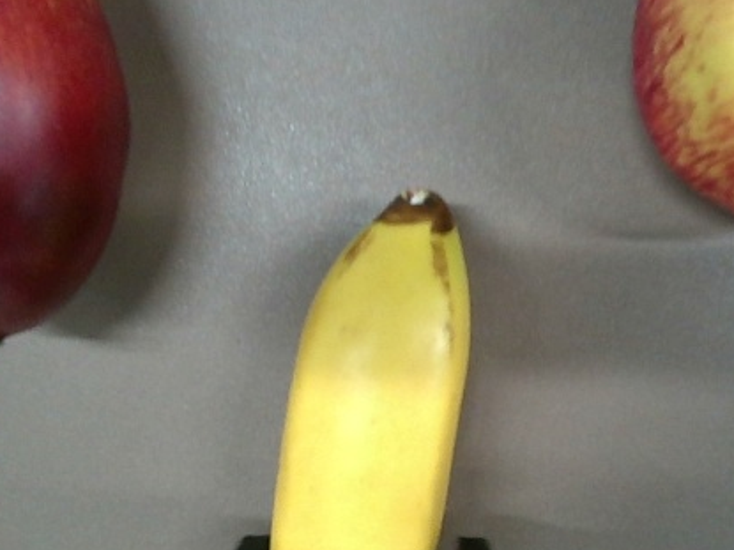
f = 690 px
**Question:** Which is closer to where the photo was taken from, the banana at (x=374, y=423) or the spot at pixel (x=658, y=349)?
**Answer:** The banana at (x=374, y=423).

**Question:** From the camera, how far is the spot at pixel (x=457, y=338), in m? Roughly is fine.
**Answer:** 0.13 m.

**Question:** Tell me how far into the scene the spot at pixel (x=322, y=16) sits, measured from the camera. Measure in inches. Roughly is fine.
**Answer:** 6 in.

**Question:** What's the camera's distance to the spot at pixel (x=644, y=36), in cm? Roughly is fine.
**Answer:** 13 cm.

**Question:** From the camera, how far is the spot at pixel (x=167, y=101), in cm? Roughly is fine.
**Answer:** 17 cm.

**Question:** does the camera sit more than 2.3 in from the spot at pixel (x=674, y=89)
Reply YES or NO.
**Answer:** YES.

